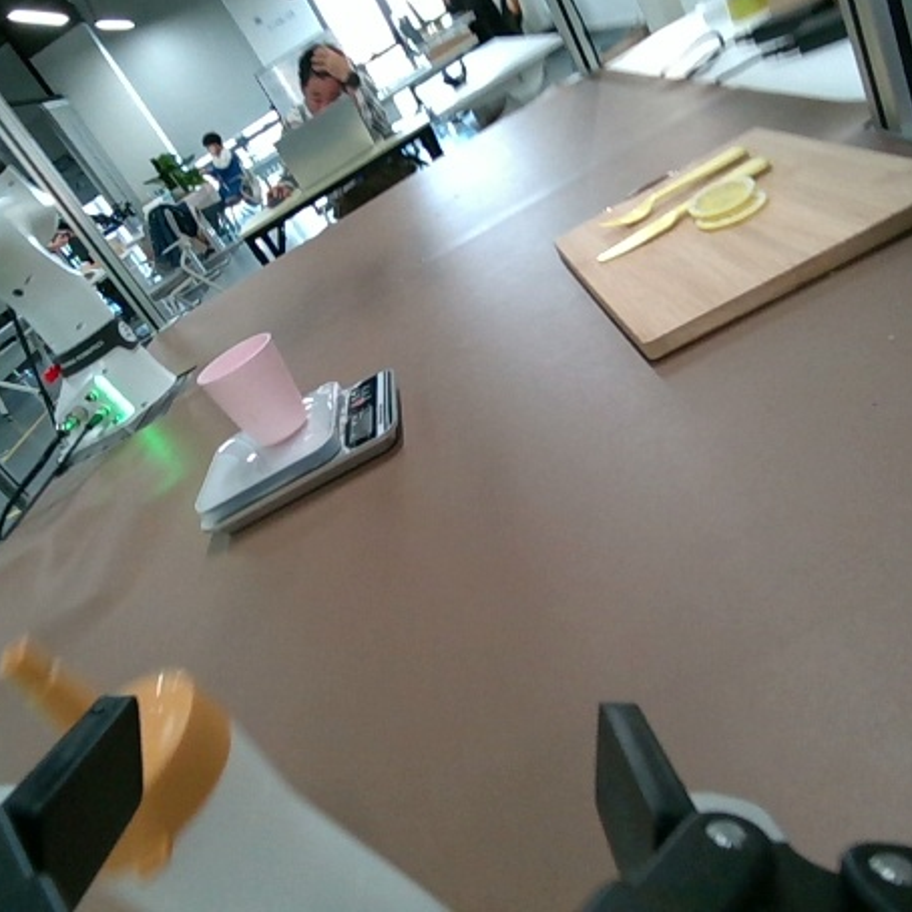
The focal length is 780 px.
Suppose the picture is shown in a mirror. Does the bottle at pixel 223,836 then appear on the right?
Yes
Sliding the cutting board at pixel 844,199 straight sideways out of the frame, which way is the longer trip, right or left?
Left
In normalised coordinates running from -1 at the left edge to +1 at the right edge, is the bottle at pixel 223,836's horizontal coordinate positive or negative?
Negative
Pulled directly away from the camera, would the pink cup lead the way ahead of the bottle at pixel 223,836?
Yes
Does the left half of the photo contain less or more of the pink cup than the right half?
More
